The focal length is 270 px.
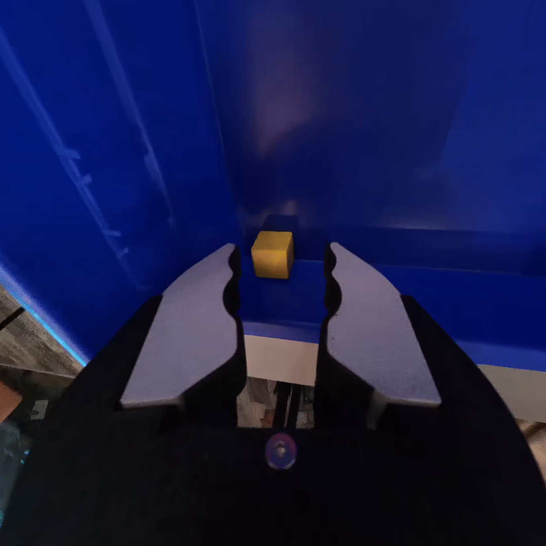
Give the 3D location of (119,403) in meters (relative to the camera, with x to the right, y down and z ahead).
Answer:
(-0.034, 0.029, 0.063)

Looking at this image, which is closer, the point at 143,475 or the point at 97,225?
the point at 143,475

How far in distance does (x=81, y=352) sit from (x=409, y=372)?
0.091m

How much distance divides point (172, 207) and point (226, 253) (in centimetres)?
2.8

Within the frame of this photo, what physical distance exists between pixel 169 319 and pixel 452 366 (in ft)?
0.265

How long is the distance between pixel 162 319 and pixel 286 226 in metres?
0.091

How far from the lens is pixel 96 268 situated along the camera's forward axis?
0.261 feet

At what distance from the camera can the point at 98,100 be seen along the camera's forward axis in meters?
0.073

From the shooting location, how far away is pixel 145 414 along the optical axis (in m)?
0.061

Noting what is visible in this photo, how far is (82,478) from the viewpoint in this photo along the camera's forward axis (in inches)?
2.03

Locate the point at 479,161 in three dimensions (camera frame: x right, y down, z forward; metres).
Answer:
(0.091, -0.049, 0.111)

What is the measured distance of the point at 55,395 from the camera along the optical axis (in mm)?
2874

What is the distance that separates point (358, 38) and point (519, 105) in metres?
0.067

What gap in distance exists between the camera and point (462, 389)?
0.062m

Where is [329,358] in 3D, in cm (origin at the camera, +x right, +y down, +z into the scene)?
(1.5, 2.3, 7.1)

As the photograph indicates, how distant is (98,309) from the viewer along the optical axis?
0.083m

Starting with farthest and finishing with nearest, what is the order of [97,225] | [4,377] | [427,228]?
[4,377] → [427,228] → [97,225]

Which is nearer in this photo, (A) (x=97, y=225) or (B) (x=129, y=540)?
(B) (x=129, y=540)

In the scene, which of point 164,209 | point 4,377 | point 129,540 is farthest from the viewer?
point 4,377

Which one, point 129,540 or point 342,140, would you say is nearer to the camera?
point 129,540

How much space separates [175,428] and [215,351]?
0.019 m

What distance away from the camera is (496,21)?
8.4 centimetres

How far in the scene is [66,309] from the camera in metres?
0.074
